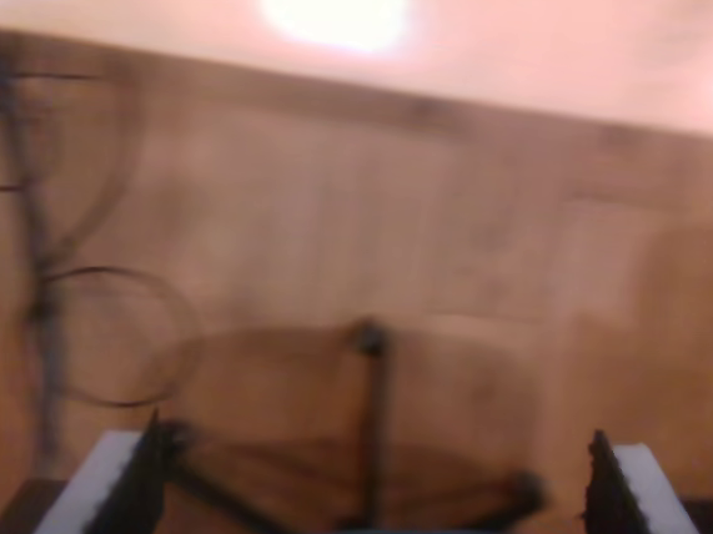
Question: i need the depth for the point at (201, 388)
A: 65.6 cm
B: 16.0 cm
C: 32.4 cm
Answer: A: 65.6 cm

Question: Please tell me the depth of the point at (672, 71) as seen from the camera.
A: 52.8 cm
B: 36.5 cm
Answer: B: 36.5 cm

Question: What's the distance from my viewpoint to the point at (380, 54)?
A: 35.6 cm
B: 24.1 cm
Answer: A: 35.6 cm

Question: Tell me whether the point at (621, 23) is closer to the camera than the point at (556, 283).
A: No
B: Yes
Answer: B: Yes

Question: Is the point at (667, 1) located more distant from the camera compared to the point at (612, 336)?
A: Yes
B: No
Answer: B: No

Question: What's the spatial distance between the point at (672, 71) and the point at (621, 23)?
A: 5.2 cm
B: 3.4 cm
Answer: B: 3.4 cm

